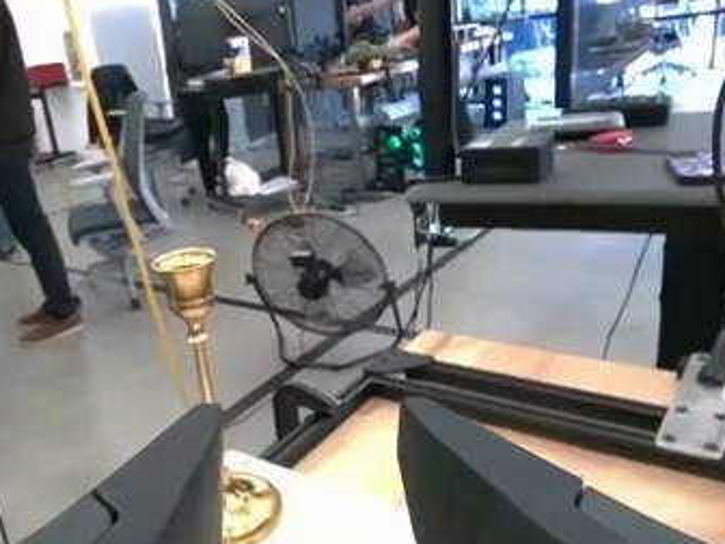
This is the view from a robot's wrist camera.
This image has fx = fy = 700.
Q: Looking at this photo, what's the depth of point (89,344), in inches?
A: around 120.7 in
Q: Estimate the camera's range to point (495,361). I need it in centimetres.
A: around 84.2 cm
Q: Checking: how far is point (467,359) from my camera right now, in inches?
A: around 33.5 in
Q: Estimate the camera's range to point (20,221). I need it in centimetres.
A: around 288.1 cm
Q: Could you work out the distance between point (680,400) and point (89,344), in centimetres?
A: around 282.9 cm
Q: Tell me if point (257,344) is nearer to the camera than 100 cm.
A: no
